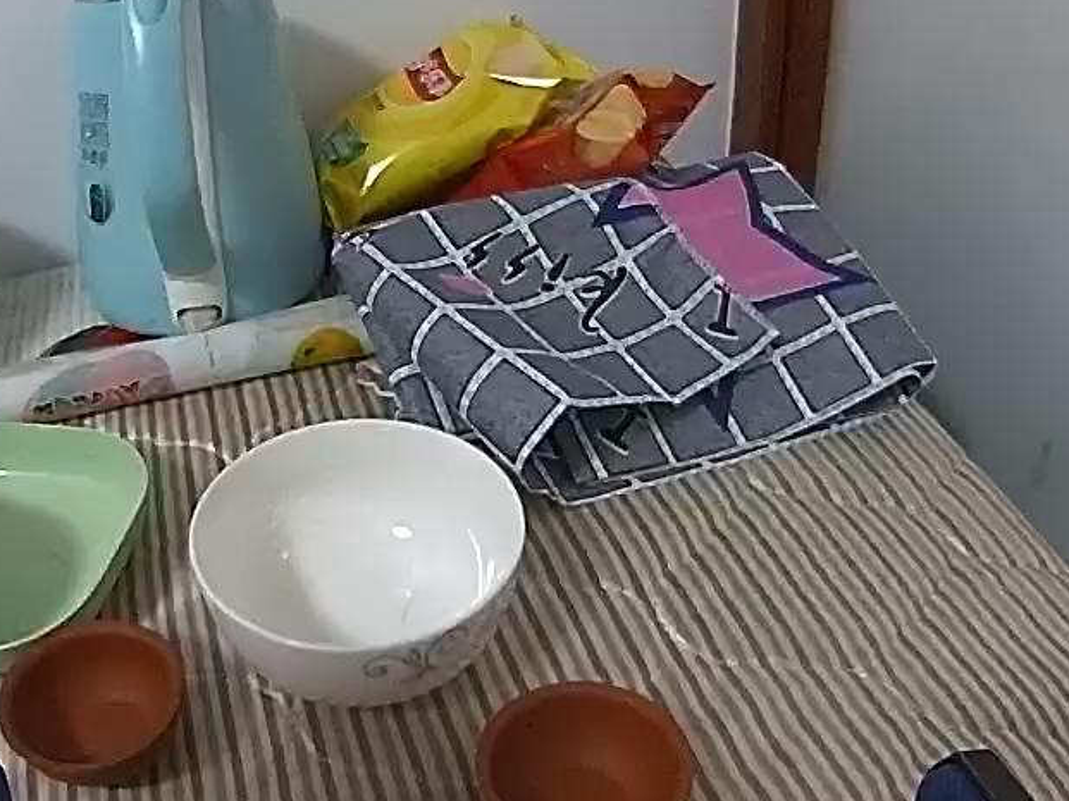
In a left-right mirrored copy of this photo, which side shows the blue electric kettle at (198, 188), left or right? Answer: Right.
If the image were rotated 180 degrees, which side would the green plate at (45, 507) be on, right or left? Answer: Right.
